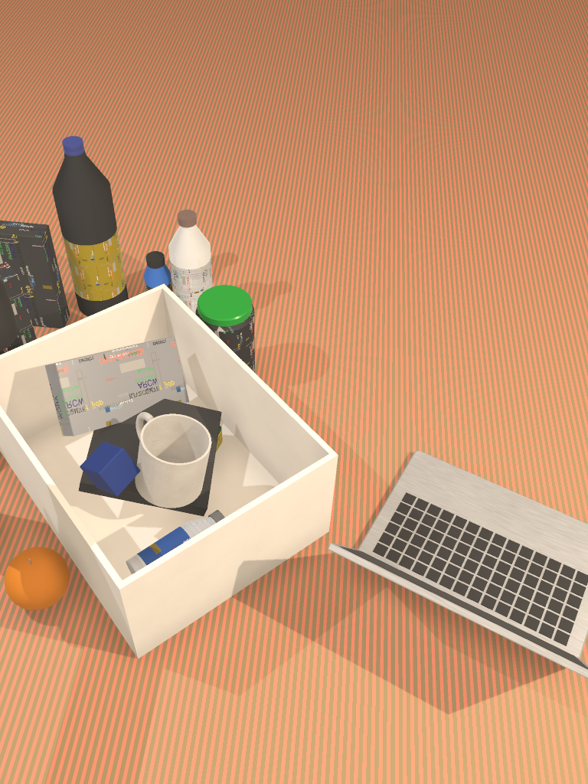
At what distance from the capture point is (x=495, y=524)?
107.5 centimetres

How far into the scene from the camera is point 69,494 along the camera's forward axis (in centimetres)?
109.6

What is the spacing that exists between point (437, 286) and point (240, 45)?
107.6 centimetres

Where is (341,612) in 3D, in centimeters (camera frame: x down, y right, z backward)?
(28.1, 6.0, -99.1)

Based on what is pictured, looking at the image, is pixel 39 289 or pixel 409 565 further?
pixel 39 289

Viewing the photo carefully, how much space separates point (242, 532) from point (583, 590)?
455 millimetres

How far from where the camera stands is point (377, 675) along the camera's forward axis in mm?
937

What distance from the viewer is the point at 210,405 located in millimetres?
1203

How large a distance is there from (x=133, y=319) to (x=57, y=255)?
0.406 metres

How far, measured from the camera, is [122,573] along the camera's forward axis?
101.6 cm

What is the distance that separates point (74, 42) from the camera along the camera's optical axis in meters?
2.085

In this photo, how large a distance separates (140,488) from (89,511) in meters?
0.127

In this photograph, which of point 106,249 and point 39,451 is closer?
point 39,451

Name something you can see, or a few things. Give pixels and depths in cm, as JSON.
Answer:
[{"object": "bottle", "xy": [190, 260], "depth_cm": 124.7}, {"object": "laptop", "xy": [484, 556], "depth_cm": 104.0}]

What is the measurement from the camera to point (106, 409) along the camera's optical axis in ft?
3.461

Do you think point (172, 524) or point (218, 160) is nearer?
point (172, 524)

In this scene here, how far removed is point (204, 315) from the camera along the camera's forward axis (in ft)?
3.735

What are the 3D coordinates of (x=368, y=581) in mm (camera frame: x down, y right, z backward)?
(248, 98, -1023)
